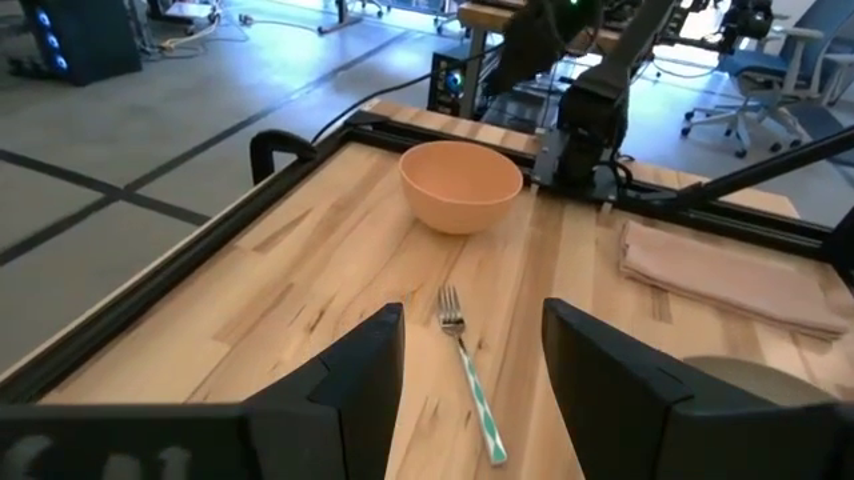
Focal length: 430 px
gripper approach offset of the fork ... 28.1 centimetres
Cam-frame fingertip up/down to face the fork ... down
